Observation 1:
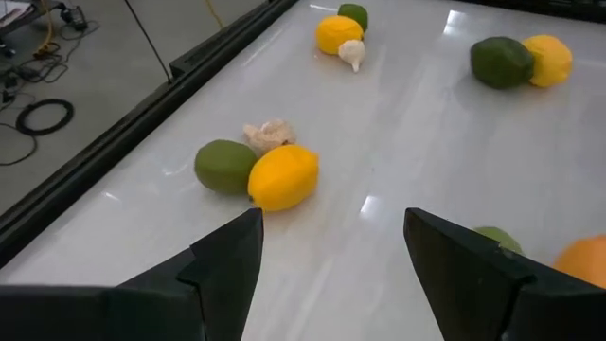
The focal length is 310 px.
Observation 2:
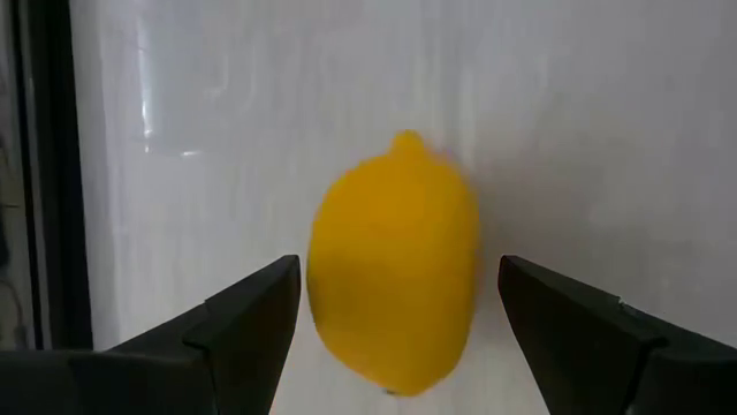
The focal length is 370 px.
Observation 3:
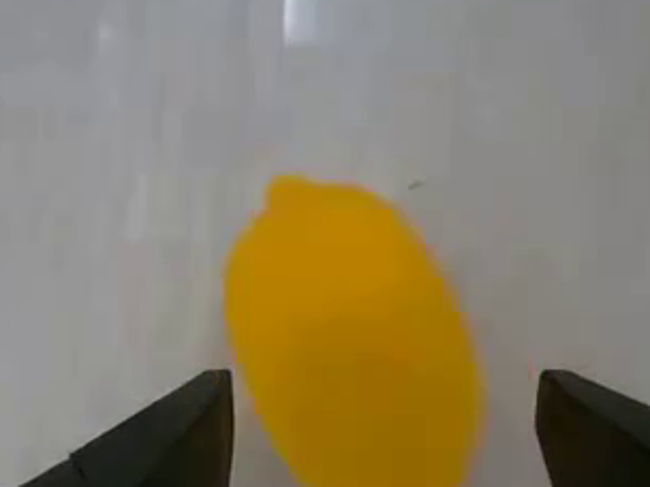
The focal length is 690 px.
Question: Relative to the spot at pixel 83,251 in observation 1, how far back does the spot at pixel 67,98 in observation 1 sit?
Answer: The gap is 147.1 centimetres.

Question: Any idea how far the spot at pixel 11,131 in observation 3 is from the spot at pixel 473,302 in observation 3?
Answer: About 11.8 centimetres.

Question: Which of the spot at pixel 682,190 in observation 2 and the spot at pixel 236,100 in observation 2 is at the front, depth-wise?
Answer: The spot at pixel 682,190 in observation 2.

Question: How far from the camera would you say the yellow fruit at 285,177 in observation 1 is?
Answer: I'd say 25.6 centimetres.

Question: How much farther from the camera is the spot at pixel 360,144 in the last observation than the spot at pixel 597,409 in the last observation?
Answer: 8.1 centimetres more distance.

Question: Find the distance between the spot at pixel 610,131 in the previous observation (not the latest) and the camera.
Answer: 10.4 centimetres or so.

